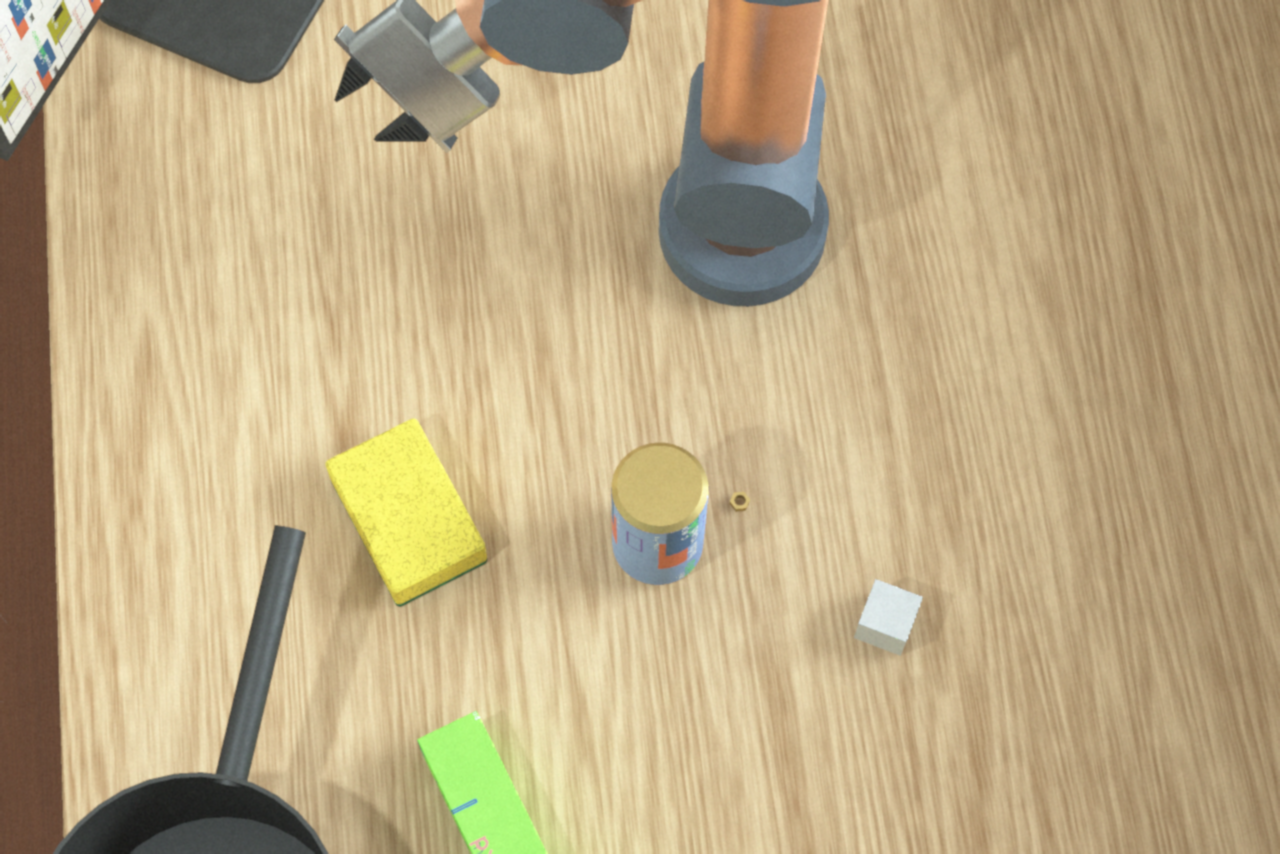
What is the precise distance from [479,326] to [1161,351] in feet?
1.688

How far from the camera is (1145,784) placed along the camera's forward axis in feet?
5.194

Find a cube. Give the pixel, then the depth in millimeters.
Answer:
[888, 617], 1590 millimeters

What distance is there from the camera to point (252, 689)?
4.843 ft

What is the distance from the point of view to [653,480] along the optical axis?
153.5 centimetres

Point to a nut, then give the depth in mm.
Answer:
(742, 496), 1656 mm

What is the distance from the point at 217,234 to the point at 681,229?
0.357 m

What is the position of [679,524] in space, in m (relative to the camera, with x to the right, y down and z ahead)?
(0.027, 0.066, 1.525)

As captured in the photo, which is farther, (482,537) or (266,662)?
(482,537)

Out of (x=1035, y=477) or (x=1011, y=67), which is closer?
(x=1035, y=477)

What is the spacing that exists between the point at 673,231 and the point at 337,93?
0.270 meters

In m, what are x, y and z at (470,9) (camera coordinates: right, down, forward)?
(-0.113, -0.279, 1.511)

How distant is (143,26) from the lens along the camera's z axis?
5.887 ft

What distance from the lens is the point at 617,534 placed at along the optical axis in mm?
1579

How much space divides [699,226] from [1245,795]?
0.554 metres

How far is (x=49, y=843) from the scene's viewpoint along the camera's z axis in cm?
221.9

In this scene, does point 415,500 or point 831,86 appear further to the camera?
point 831,86

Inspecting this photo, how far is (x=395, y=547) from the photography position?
160.6 cm

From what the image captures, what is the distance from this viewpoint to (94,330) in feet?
5.602
